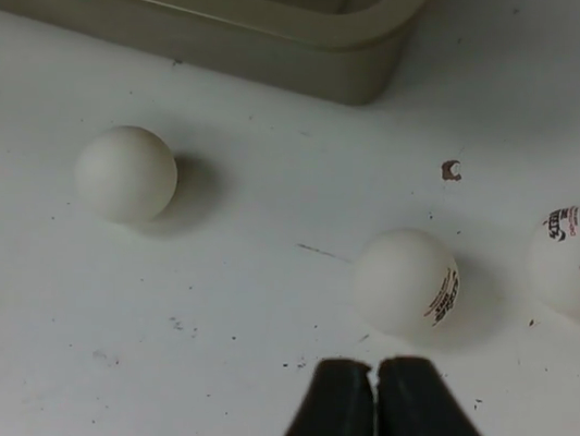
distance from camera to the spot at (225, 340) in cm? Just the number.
38.6
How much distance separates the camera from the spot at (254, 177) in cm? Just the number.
41.8
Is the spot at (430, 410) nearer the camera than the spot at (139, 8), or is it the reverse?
spot at (430, 410)
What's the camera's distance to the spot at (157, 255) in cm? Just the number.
40.8
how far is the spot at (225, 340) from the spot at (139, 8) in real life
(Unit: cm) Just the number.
13.5
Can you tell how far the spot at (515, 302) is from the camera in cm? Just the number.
37.3
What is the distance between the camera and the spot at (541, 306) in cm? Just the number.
37.1
